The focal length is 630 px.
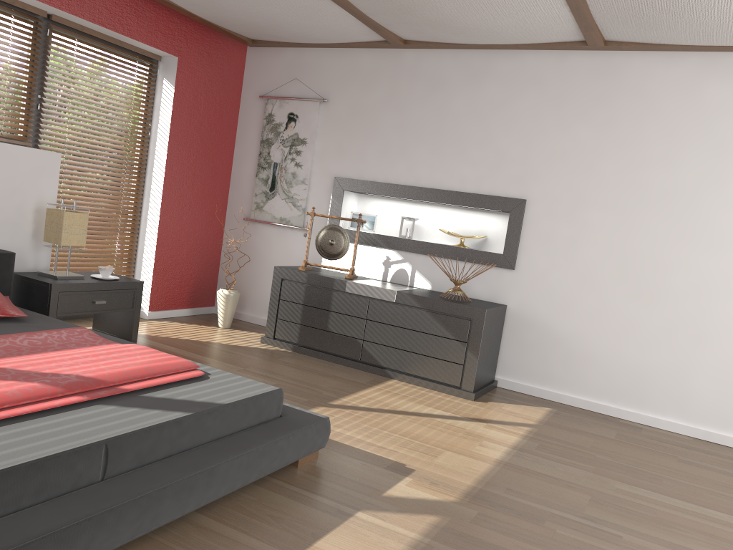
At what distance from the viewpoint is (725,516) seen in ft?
9.26

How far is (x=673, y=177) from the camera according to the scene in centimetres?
410

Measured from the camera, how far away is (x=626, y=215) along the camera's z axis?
13.9 feet

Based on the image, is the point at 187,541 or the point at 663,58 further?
the point at 663,58

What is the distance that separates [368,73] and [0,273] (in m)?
3.04

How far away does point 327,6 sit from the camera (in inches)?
158

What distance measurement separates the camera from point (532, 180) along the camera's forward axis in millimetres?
4514

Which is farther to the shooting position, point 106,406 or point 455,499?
point 455,499

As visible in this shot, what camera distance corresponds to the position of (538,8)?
3.49m

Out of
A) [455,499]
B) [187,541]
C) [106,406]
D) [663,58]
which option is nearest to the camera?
[187,541]

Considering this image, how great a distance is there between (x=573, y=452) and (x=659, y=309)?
1.33 m

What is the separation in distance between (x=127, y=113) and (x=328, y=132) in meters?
1.59

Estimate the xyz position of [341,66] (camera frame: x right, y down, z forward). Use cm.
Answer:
(-20, -171, 522)

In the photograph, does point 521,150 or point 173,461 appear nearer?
point 173,461

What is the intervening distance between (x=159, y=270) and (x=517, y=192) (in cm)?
291

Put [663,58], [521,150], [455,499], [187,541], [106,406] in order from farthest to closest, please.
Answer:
1. [521,150]
2. [663,58]
3. [455,499]
4. [106,406]
5. [187,541]

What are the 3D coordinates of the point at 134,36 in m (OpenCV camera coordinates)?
(-1.68, -1.72, 4.60)

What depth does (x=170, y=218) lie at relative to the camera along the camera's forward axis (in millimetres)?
5211

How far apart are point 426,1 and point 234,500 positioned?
9.21 ft

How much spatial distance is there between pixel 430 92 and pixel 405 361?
6.77 ft

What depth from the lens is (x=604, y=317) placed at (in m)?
4.30

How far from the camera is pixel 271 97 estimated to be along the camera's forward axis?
551cm

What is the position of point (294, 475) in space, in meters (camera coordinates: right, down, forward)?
(-0.29, 0.82, 2.58)
